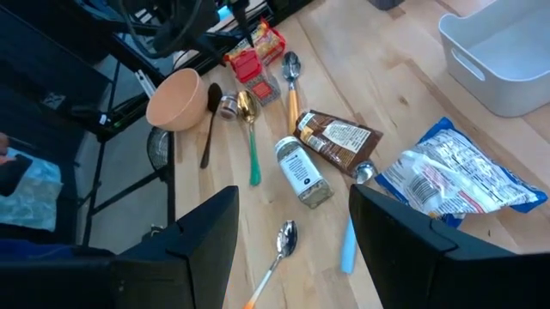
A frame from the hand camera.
Q: From the camera, how far is the metal spoon @ (287, 237), in m? No need to be exact.
A: Around 0.38 meters
Q: Tell me if the jar @ (314, 191) would slide into a 0.084 meters opening without touching the sides.
A: Yes
Q: How long is the jar @ (314, 191), as best you can tell, in m? No need to be exact.
A: Around 0.11 meters
